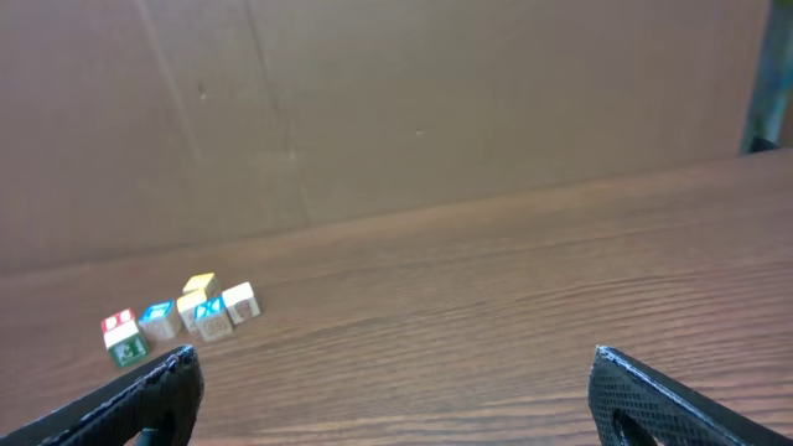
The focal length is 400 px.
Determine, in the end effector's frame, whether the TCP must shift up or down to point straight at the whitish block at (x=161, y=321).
down
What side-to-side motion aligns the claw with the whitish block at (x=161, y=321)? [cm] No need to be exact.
left by 25
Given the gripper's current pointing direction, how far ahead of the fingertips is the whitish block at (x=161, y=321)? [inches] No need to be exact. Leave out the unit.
11
